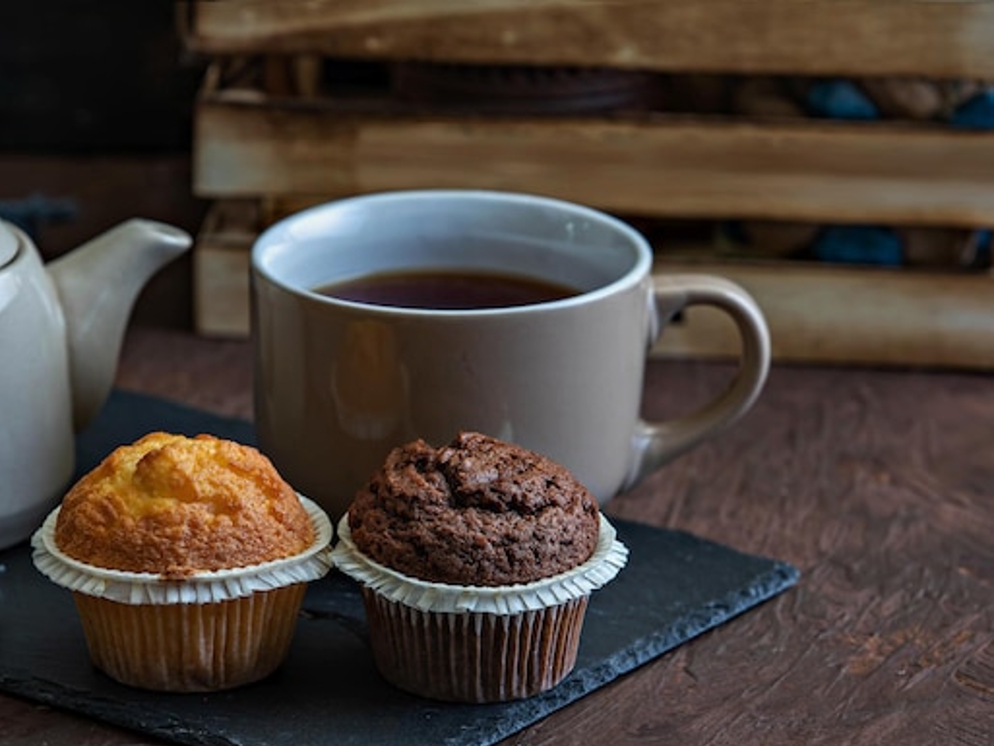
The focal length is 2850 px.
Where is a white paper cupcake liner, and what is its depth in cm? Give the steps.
Location: (183, 586)
Endpoints: (43, 574), (330, 562)
Apparent size = sqrt((330 - 43)^2 + (574 - 562)^2) = 287 px
Physical size: about 7.0 cm
Depth = focal length * physical size / apparent size = 2850 * 7.0 / 287 = 69.5 cm
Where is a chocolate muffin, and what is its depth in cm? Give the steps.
Location: (477, 568)
Endpoints: (388, 456), (559, 681)
Apparent size = sqrt((559 - 388)^2 + (681 - 456)^2) = 283 px
Physical size: about 6.9 cm
Depth = focal length * physical size / apparent size = 2850 * 6.9 / 283 = 69.5 cm
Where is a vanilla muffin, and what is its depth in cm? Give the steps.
Location: (185, 560)
Endpoints: (37, 533), (324, 572)
Apparent size = sqrt((324 - 37)^2 + (572 - 533)^2) = 290 px
Physical size: about 7.1 cm
Depth = focal length * physical size / apparent size = 2850 * 7.1 / 290 = 69.8 cm
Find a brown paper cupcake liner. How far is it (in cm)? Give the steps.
Location: (477, 626)
Endpoints: (369, 626), (582, 622)
Apparent size = sqrt((582 - 369)^2 + (626 - 622)^2) = 213 px
Physical size: about 5.2 cm
Depth = focal length * physical size / apparent size = 2850 * 5.2 / 213 = 69.6 cm
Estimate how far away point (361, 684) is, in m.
0.709
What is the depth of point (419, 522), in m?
0.692
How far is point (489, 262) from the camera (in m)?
0.821
